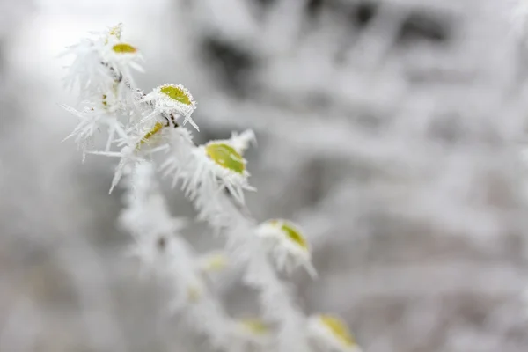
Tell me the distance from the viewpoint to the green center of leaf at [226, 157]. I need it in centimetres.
19.8
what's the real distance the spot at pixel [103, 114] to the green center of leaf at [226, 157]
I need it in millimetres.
32
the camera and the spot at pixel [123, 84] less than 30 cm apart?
Yes.
